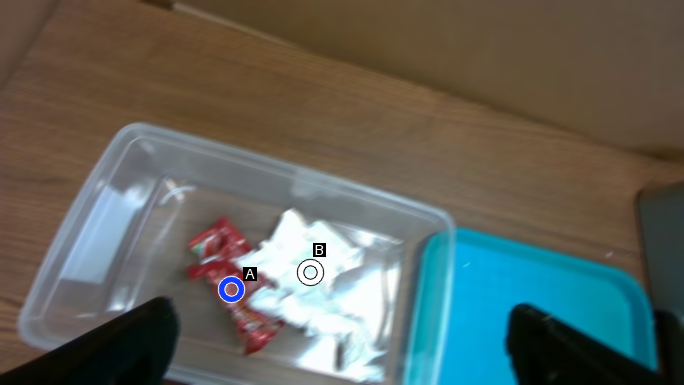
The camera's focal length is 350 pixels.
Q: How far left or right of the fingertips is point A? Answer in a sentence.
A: To line the gripper up with point A, it needs to move 0.107 m left.
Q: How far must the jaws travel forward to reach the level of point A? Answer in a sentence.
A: The along-axis distance from the fingertips to point A works out to 0.187 m.
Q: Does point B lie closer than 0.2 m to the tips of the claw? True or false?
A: False
